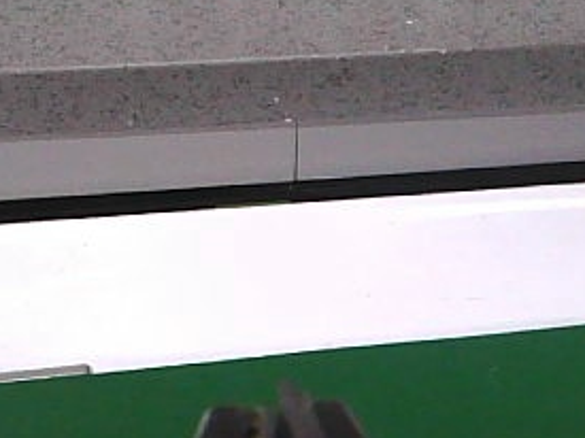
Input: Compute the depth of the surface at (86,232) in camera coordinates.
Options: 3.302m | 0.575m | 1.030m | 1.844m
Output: 0.575m
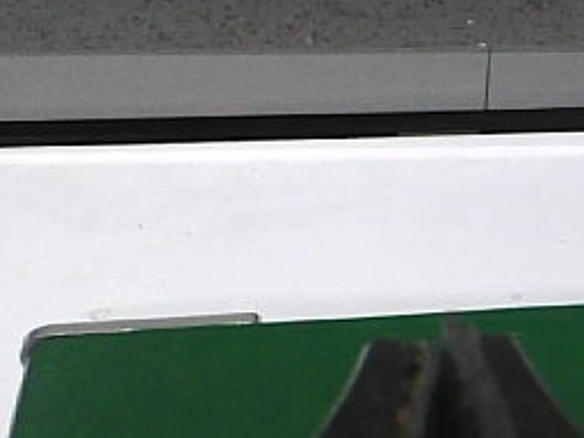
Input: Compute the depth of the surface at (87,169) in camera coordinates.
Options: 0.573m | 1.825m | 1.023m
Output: 0.573m
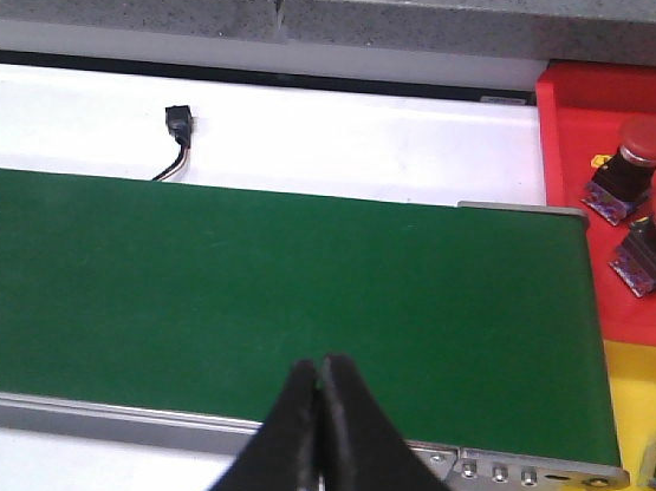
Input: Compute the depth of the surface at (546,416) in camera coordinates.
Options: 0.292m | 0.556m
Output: 0.292m
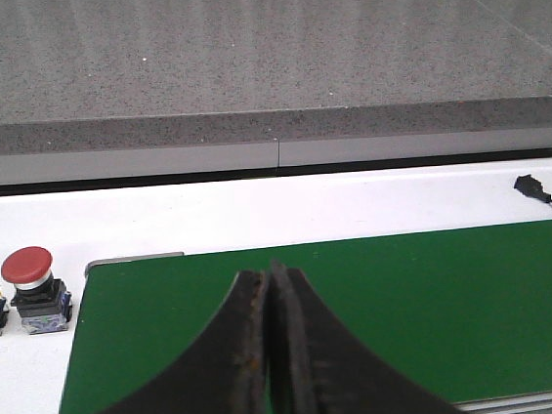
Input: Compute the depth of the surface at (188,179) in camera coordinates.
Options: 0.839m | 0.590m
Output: 0.590m
